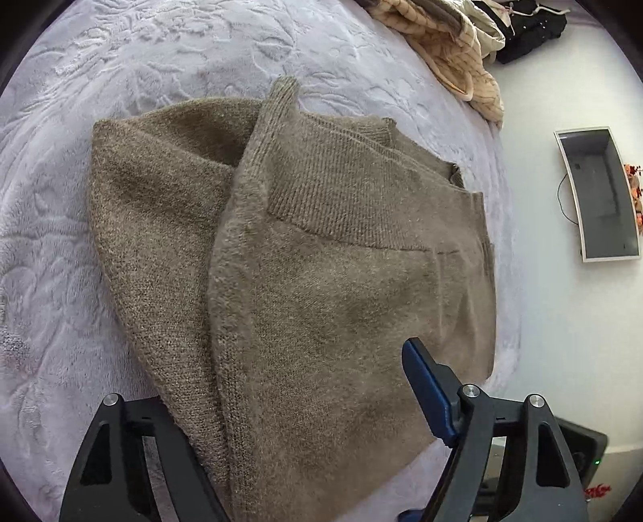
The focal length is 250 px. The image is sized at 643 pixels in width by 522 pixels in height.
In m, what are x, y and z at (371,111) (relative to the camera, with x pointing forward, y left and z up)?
(0.170, -0.041, 0.132)

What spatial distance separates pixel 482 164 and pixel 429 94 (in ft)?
0.75

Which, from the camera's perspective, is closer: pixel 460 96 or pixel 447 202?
pixel 447 202

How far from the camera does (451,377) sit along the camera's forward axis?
81 millimetres

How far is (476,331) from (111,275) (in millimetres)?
321

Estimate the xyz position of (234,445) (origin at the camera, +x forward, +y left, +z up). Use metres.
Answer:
(0.073, 0.034, -0.066)

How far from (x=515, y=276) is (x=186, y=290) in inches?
27.50

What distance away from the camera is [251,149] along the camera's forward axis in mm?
99

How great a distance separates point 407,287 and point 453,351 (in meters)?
0.11

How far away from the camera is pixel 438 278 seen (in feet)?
0.62

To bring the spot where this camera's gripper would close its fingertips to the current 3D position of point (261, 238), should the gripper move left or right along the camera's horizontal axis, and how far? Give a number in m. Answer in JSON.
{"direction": "left", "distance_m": 0.027}

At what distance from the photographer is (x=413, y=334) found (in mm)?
161

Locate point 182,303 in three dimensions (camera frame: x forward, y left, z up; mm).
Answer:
(83, 53, -12)

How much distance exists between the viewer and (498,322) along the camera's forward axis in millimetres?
388

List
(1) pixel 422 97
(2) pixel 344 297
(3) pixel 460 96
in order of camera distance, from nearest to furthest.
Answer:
1. (2) pixel 344 297
2. (1) pixel 422 97
3. (3) pixel 460 96

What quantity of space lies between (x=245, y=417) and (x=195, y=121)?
0.13 metres

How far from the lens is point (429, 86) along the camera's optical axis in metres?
0.23

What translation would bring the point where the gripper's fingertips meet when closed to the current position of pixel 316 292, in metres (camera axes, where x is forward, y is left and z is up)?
(-0.011, 0.003, 0.025)

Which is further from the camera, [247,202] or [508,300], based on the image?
[508,300]

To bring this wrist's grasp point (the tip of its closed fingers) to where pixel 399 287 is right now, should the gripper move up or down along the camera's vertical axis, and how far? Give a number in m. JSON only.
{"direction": "up", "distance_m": 0.025}

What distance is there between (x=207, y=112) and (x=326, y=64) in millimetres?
114

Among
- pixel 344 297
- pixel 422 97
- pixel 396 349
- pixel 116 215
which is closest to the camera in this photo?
pixel 116 215

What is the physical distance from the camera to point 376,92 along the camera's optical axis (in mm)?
175

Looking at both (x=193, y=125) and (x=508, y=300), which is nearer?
(x=193, y=125)

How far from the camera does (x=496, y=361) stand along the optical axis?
0.39 meters

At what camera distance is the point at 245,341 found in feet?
0.30

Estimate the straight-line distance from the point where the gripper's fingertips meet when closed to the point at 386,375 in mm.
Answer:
51
